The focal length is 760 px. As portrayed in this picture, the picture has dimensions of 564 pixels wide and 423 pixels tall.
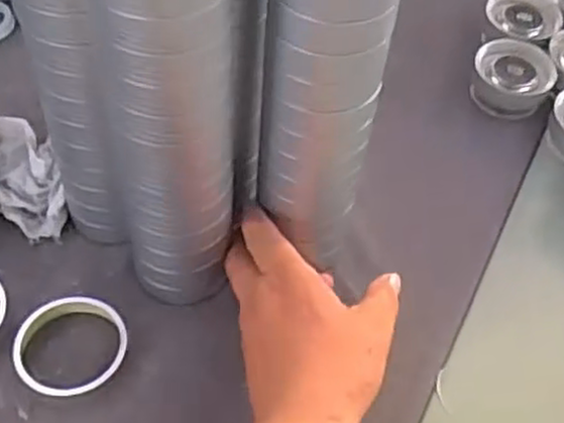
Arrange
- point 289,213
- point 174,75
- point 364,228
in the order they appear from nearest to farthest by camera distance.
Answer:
point 174,75 → point 289,213 → point 364,228

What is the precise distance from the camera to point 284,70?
0.392m

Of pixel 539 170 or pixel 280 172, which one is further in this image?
pixel 539 170

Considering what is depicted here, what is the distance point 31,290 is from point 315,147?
209 mm

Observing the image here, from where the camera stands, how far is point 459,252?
1.746 feet

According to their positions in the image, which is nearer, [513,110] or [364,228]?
[364,228]

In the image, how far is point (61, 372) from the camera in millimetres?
468

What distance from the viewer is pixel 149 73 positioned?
0.357 metres

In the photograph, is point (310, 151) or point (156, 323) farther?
point (156, 323)

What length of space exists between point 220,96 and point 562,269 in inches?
11.58

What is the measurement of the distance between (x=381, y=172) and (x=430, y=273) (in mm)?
87

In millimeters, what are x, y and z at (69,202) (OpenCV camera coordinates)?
(-144, -6, 512)

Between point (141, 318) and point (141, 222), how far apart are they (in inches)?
2.76

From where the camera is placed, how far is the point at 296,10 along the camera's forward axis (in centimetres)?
35.9

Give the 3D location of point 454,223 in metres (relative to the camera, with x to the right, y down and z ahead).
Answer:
(0.125, 0.009, 0.544)

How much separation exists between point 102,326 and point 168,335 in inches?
1.77

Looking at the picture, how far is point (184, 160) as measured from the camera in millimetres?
406

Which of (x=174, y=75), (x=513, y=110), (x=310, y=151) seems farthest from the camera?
(x=513, y=110)

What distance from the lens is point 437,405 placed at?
47.1 cm

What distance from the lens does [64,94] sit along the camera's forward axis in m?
0.423

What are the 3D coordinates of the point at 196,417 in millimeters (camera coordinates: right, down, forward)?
(-51, 122, 451)

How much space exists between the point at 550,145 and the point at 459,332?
19.0 centimetres

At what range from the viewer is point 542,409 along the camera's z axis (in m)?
0.474
